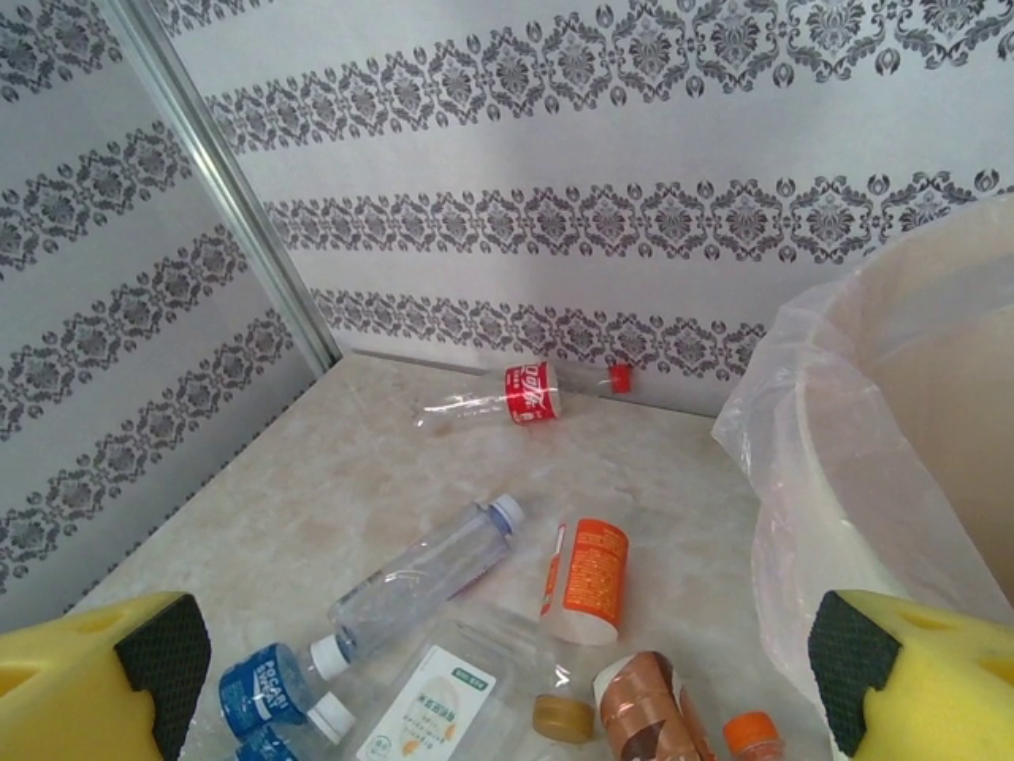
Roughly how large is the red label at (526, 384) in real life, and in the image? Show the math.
Physical size ~ 5.8 cm
Endpoints: (524, 365), (532, 420)
Apparent size = sqrt((532 - 524)**2 + (420 - 365)**2) = 56 px
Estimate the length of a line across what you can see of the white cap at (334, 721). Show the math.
Physical size ~ 3.1 cm
Endpoints: (317, 703), (346, 733)
Apparent size = sqrt((346 - 317)**2 + (733 - 703)**2) = 42 px
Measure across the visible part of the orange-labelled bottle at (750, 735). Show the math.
Physical size ~ 3.0 cm
Endpoints: (724, 735), (778, 735)
Apparent size = 778 - 724 = 54 px
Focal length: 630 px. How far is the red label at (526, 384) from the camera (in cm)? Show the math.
Depth = focal length * physical size / apparent size = 630 * 5.8 / 56 = 65.2 cm
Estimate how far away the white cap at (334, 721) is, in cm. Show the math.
Depth = focal length * physical size / apparent size = 630 * 3.1 / 42 = 46.5 cm
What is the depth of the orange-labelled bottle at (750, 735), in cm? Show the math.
Depth = focal length * physical size / apparent size = 630 * 3.0 / 54 = 35.0 cm
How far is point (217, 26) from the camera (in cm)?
64.8
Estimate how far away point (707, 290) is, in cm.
54.9
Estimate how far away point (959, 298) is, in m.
0.27
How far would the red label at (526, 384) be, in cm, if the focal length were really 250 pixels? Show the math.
Depth = focal length * physical size / apparent size = 250 * 5.8 / 56 = 25.9 cm
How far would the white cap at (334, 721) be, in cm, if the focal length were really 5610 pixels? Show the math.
Depth = focal length * physical size / apparent size = 5610 * 3.1 / 42 = 414.1 cm
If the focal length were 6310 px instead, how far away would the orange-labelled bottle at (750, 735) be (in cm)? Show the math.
Depth = focal length * physical size / apparent size = 6310 * 3.0 / 54 = 350.6 cm
